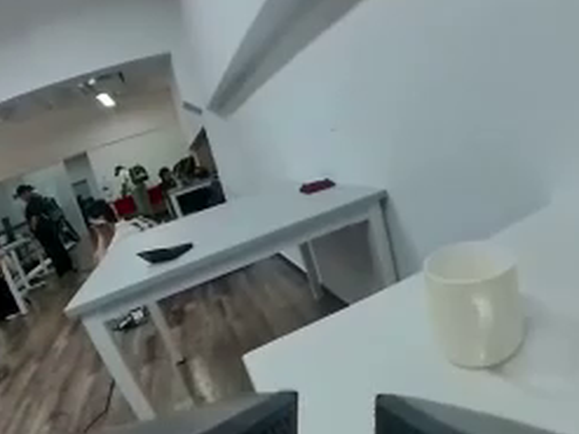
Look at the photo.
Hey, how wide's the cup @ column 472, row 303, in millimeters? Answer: ~79 mm
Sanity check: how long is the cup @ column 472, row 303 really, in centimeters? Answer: ~11.5 cm
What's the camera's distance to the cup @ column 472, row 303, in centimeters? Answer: ~26.7 cm
